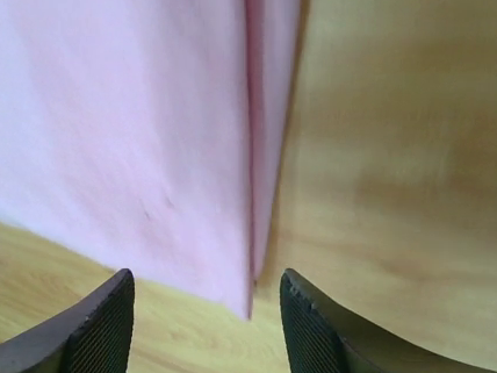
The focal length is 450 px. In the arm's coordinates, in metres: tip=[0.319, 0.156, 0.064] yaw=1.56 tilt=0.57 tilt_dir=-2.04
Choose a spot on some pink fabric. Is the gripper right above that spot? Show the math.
Pink fabric: at (91, 93)
Where the gripper would land: (258, 220)
Offset right in the image: about -0.065 m
Offset up in the image: about 0.043 m
Image right, in the arm's axes = (cos(yaw), sin(yaw)) = (cos(1.56), sin(1.56)) = (0.011, 1.000)
Image up, in the arm's axes = (-sin(yaw), cos(yaw)) = (-1.000, 0.011)
Move = offset right * image right + offset up * image up = -0.065 * (0.011, 1.000) + 0.043 * (-1.000, 0.011) = (-0.044, -0.065) m
Target = tip + move = (0.319, 0.156) + (-0.044, -0.065) = (0.275, 0.091) m
Distance to move = sqrt((-0.044)^2 + (-0.065)^2) = 0.078 m
Lined up (within 0.02 m)? 0.078 >= 0.02, so no
